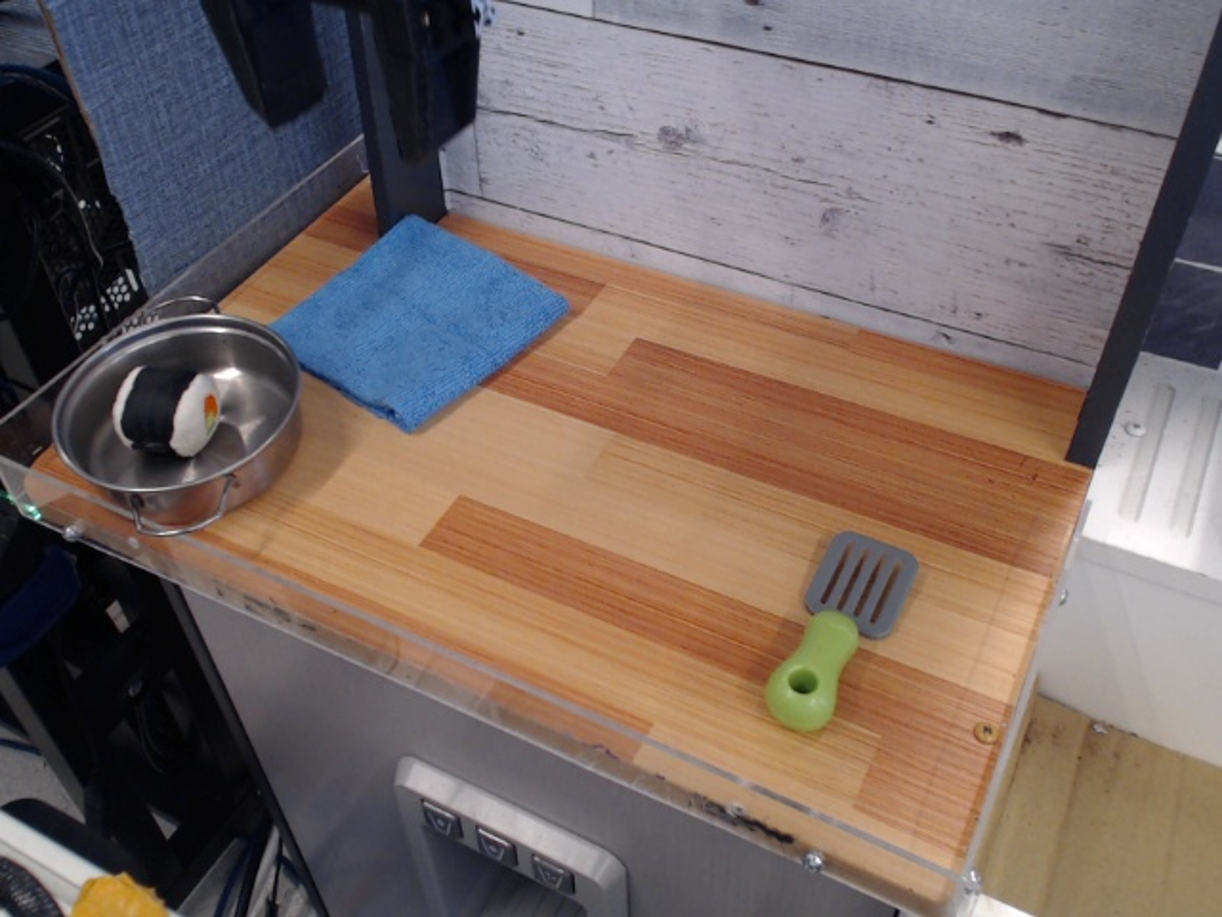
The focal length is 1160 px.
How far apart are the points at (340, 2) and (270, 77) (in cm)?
4.2
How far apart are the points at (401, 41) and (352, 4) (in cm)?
2.6
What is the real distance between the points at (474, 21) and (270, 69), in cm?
8.0
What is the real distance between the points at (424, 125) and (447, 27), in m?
0.027
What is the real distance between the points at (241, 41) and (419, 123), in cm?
6.1
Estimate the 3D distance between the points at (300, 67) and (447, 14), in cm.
7.6
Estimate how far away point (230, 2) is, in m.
0.318
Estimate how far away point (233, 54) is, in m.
0.332
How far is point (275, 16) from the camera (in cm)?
33.8
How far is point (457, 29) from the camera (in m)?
0.294
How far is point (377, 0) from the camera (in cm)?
28.9
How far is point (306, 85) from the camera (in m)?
0.352
